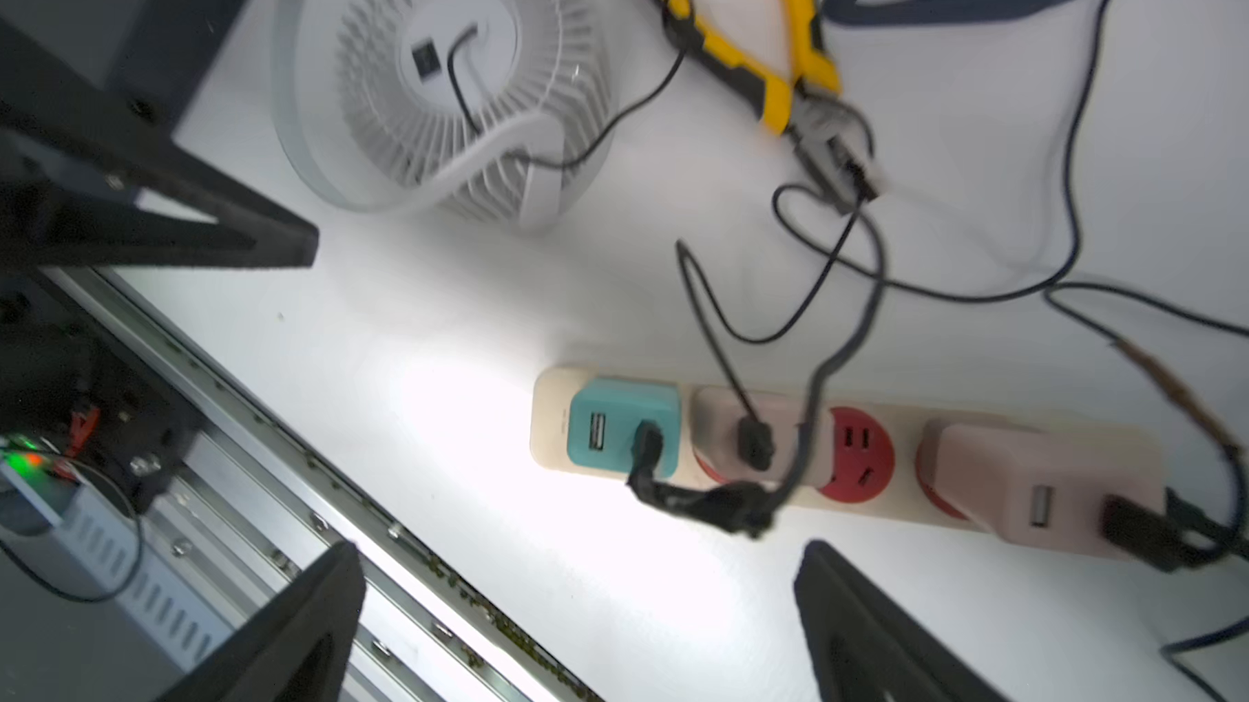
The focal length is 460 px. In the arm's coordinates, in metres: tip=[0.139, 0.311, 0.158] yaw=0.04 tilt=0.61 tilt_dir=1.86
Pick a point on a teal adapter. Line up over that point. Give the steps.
Teal adapter: pixel (624, 429)
Spot straight below the gripper: (614, 477)
Offset right in the picture ≈ 0.004 m
Offset up in the picture ≈ 0.016 m
Picture right, in the arm's axes = (cos(yaw), sin(yaw)) = (cos(0.04), sin(0.04)) = (0.999, 0.040)
Picture up, in the arm's axes = (-sin(yaw), cos(yaw)) = (-0.040, 0.999)
Move = offset right · picture right + offset up · picture up = 0.004 · (0.999, 0.040) + 0.016 · (-0.040, 0.999) = (0.003, 0.016) m
Goal = tip + move = (0.139, 0.311) + (0.003, 0.016) = (0.142, 0.327) m
Length of the move = √(0.003² + 0.016²) = 0.016 m
Lined up to begin with (within 0.02 m)? 0.016 < 0.02, so yes
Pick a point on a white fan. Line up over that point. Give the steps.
White fan: pixel (442, 64)
Spot straight below the gripper: (614, 477)
Offset right in the picture ≈ -0.076 m
Offset up in the picture ≈ 0.159 m
Picture right, in the arm's axes = (cos(yaw), sin(yaw)) = (cos(0.04), sin(0.04)) = (0.999, 0.040)
Picture up, in the arm's axes = (-sin(yaw), cos(yaw)) = (-0.040, 0.999)
Move = offset right · picture right + offset up · picture up = -0.076 · (0.999, 0.040) + 0.159 · (-0.040, 0.999) = (-0.082, 0.156) m
Goal = tip + move = (0.139, 0.311) + (-0.082, 0.156) = (0.057, 0.467) m
Length of the move = √((-0.082)² + 0.156²) = 0.176 m
Lined up to begin with (within 0.02 m)? 0.176 ≥ 0.02, so no
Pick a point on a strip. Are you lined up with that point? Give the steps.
Strip: pixel (856, 458)
Spot straight below the gripper: (614, 477)
Offset right in the picture ≈ 0.096 m
Offset up in the picture ≈ 0.002 m
Picture right, in the arm's axes = (cos(yaw), sin(yaw)) = (cos(0.04), sin(0.04)) = (0.999, 0.040)
Picture up, in the arm's axes = (-sin(yaw), cos(yaw)) = (-0.040, 0.999)
Move = offset right · picture right + offset up · picture up = 0.096 · (0.999, 0.040) + 0.002 · (-0.040, 0.999) = (0.096, 0.006) m
Goal = tip + move = (0.139, 0.311) + (0.096, 0.006) = (0.235, 0.317) m
Length of the move = √(0.096² + 0.006²) = 0.096 m
Lined up (within 0.02 m)? 0.096 ≥ 0.02, so no
